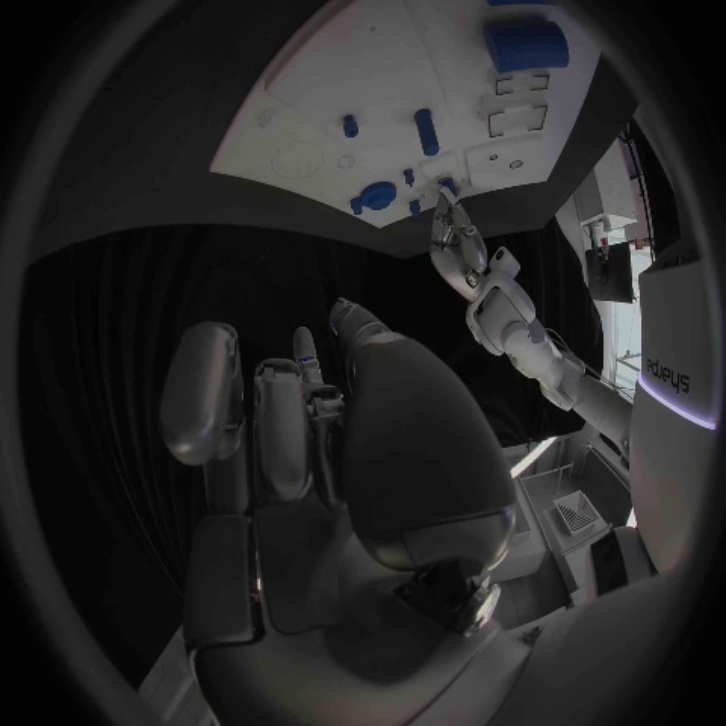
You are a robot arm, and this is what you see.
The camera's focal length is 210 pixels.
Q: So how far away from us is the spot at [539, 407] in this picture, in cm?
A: Maybe 102.4cm.
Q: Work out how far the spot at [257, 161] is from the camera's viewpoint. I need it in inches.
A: Around 6.5in.
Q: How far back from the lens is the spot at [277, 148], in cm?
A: Maybe 16.0cm.
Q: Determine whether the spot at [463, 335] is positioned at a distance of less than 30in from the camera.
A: no
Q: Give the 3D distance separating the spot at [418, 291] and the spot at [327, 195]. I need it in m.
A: About 0.776m apart.
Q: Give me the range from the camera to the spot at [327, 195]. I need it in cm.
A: I'd say 27.9cm.
